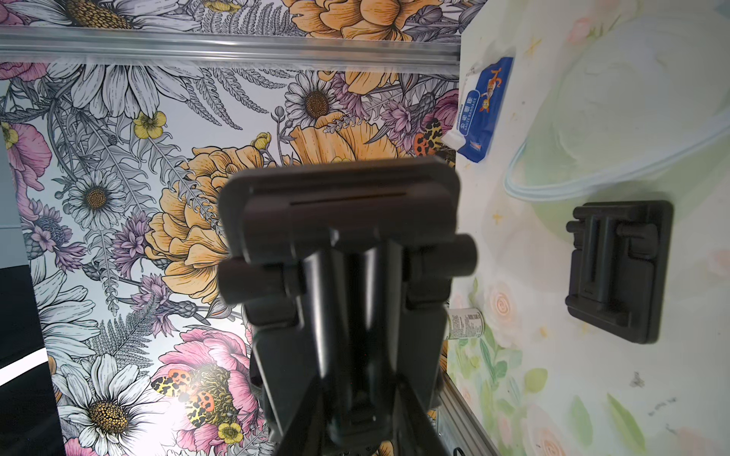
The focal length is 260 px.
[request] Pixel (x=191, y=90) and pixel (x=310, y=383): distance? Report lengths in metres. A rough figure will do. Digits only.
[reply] 0.66
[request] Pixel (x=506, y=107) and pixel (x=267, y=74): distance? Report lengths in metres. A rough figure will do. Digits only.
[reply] 0.47
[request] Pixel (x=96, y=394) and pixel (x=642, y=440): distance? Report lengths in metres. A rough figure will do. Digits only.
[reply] 0.98
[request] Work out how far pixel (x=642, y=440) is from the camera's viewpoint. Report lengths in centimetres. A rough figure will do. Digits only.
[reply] 23
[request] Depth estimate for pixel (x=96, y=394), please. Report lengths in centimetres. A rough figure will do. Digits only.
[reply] 61
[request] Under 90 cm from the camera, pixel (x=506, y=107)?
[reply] yep
